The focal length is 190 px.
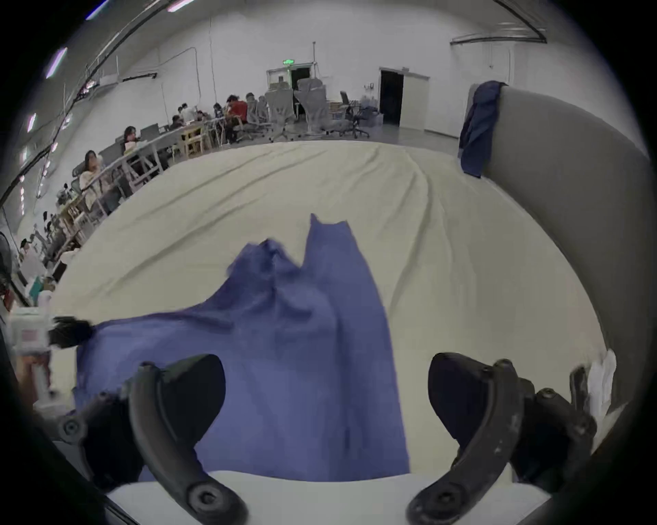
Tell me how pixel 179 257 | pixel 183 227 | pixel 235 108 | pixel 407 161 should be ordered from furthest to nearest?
pixel 235 108 > pixel 407 161 > pixel 183 227 > pixel 179 257

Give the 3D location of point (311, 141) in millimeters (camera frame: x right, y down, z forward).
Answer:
(-93, -667, 933)

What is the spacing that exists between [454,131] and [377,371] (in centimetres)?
835.0

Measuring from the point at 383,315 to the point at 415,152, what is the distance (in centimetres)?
96.1

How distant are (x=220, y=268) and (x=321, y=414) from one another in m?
0.266

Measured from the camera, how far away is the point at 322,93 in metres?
1.887

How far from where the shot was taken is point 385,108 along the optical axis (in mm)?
5158

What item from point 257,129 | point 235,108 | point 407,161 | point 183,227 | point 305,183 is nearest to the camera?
point 183,227

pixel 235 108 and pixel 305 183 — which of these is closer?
pixel 305 183

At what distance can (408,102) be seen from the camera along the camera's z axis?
4666 mm

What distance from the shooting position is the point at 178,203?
0.491 metres

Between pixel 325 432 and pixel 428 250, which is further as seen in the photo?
pixel 428 250

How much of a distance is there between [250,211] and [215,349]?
315 millimetres

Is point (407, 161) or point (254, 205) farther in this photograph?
point (407, 161)

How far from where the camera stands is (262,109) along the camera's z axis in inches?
147.25

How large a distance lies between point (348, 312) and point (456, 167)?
0.918 m

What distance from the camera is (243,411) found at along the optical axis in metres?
0.152

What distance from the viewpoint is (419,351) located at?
0.661ft

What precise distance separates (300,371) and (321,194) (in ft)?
1.296

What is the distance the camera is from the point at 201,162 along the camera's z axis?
87.0cm

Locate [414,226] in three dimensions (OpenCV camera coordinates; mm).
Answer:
(178, -76, 372)

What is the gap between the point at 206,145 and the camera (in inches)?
145.59

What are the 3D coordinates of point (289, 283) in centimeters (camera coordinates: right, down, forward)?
(-5.6, 2.9, 26.9)
